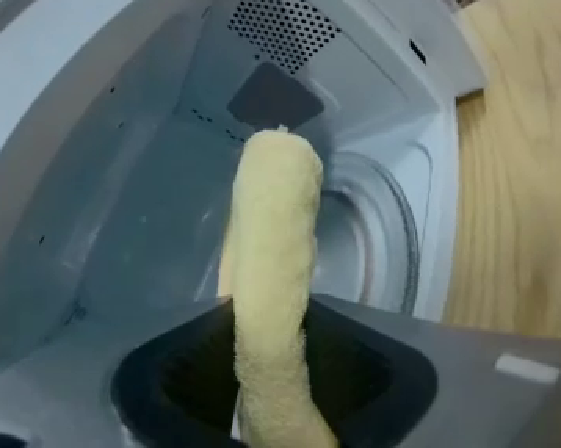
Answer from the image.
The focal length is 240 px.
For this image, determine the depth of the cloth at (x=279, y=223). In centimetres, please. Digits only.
9.5
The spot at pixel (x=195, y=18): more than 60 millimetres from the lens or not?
Yes.
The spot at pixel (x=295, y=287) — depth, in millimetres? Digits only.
90
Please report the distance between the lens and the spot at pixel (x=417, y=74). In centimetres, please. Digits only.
12.7
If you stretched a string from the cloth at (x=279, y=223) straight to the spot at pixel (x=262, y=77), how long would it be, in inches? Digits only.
5.9
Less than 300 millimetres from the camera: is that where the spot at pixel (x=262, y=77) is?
Yes.
